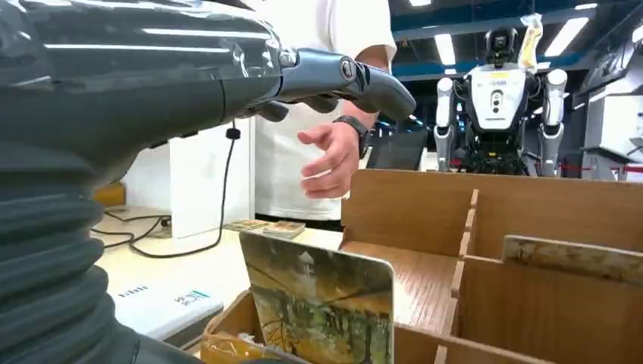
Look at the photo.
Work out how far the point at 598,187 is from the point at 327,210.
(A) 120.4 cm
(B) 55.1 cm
B
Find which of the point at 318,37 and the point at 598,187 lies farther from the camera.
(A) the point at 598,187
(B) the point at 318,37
B
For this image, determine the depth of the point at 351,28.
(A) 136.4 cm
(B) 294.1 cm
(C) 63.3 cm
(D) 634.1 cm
C
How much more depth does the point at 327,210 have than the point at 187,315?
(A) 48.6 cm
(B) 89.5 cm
A
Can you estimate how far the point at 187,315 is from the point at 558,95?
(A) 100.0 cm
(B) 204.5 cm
B
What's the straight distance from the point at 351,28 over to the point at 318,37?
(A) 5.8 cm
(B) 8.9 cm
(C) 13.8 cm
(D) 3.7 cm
B
